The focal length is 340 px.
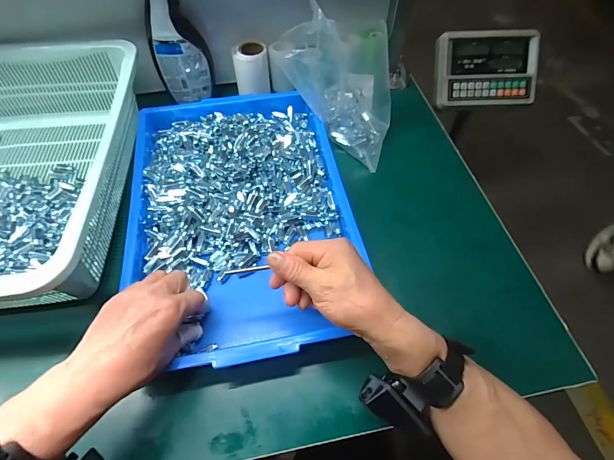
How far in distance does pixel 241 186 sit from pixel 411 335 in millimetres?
308

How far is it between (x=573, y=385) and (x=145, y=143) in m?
0.638

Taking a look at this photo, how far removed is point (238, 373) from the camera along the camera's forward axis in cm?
38.7

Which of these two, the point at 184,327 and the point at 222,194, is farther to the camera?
the point at 222,194

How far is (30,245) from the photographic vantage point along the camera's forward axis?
16.91 inches

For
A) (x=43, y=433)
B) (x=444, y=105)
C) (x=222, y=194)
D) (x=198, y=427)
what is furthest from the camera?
(x=444, y=105)

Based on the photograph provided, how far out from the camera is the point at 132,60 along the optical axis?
50.7cm

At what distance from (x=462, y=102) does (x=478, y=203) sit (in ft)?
1.471

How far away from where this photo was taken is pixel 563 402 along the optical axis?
106.3 cm

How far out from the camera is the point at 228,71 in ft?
2.021

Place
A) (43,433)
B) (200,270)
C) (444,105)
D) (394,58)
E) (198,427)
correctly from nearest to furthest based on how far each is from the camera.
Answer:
1. (43,433)
2. (198,427)
3. (200,270)
4. (394,58)
5. (444,105)

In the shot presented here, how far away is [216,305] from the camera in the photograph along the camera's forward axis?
1.383 ft

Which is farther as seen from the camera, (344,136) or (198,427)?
(344,136)

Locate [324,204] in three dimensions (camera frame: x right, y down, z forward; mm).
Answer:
(24, -35, 480)

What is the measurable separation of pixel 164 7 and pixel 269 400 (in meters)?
0.552

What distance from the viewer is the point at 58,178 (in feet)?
1.687

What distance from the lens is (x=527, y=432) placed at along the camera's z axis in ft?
0.975

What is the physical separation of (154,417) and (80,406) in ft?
0.414

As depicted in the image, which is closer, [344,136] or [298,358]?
[298,358]

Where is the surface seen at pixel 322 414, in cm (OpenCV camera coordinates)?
(1.6, 19.5, 36.1)

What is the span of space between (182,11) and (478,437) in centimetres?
65.7

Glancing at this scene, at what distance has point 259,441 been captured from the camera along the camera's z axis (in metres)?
0.345

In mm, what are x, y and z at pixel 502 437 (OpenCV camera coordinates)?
(169, 180, 296)
